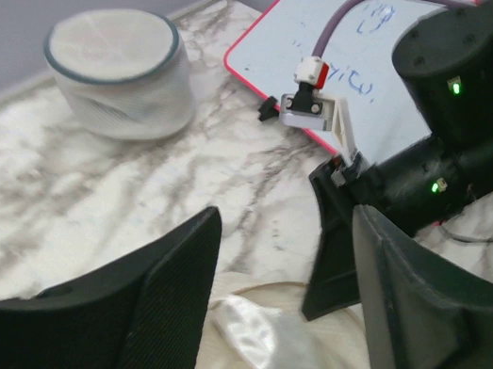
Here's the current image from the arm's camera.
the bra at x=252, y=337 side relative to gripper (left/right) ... Left.
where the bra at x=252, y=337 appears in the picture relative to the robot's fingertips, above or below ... Below.
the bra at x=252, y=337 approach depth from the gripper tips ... 22 mm.
